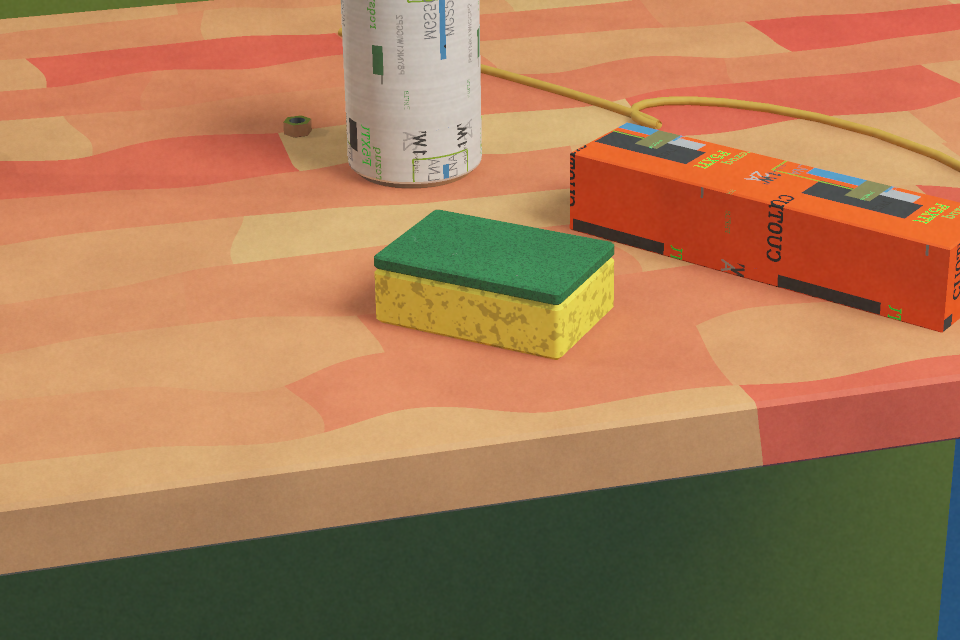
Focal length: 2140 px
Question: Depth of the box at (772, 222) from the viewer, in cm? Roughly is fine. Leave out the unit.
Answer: 92

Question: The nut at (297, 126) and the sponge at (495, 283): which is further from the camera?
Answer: nut

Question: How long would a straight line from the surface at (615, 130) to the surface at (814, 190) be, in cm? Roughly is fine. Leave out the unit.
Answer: 11

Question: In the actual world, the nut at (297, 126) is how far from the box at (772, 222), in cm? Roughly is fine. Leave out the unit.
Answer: 29

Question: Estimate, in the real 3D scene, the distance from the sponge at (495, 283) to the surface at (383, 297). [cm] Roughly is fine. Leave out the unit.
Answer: 6

